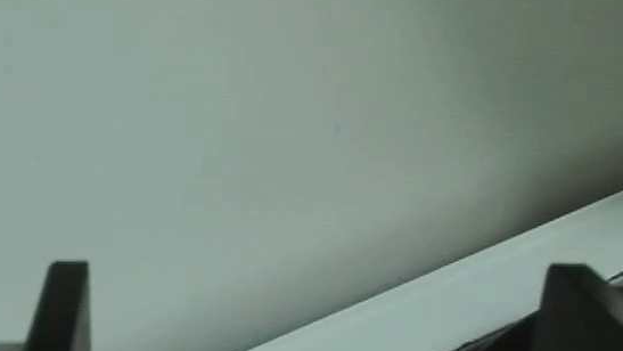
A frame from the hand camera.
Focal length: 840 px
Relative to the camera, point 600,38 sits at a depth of 365 mm.
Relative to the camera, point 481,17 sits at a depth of 330 mm.
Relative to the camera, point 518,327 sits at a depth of 331 mm.
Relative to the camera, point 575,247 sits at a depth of 379 mm.
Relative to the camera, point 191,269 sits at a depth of 310 mm.
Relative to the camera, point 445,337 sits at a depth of 336 mm.
